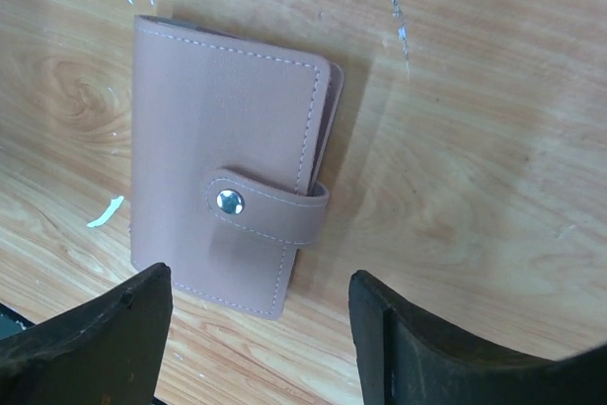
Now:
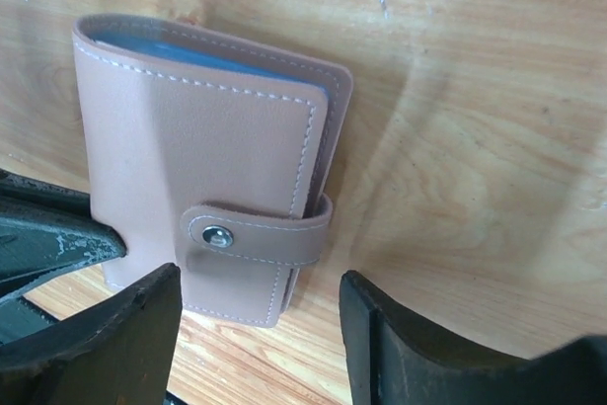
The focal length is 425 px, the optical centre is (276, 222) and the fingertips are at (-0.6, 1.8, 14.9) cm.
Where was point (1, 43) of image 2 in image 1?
out of view
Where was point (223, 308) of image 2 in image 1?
[227, 295]
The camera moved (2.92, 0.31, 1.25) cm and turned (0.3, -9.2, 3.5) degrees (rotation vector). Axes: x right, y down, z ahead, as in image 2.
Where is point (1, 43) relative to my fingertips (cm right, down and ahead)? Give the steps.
In image 1: out of view, so can't triangulate
Depth by eye ≈ 20.1 cm
Right of the camera ≈ -13.2 cm
Down from the camera ≈ -8.6 cm
From the fingertips = (right, down, depth) - fingertips = (-13.2, -8.6, 20.1) - (-0.6, 1.8, 14.9) = (-12.6, -10.4, 5.2) cm
Between the fingers? no
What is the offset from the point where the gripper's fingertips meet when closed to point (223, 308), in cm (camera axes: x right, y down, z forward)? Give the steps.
In image 1: (227, 295)
Lens distortion: small
Corrected for the turn = (227, 295) rotated by (-0.3, 9.2, -3.5) degrees = (300, 298)
Disparity in x = 300 - 223 = 77 px
Pixels from centre = 300 - 276 = 24 px
Depth = (focal length × move right - pixels from centre × move ahead) / disparity = (425 × 2.92 - 24 × 1.25) / 77 = (1241 - 30) / 77 = 1211 / 77 = 15.7 cm
Right of the camera = (x - centre x) × depth / focal length = (223 - 276) × 15.7 / 425 = -2.0 cm
Down from the camera = (y - centre y) × depth / focal length = (308 - 222) × 15.7 / 425 = 3.2 cm
From the fingertips = (right, down, depth) - fingertips = (-2.0, 3.2, 15.7) - (-0.6, 1.8, 14.9) = (-1.4, 1.4, 0.8) cm
Between the fingers? maybe
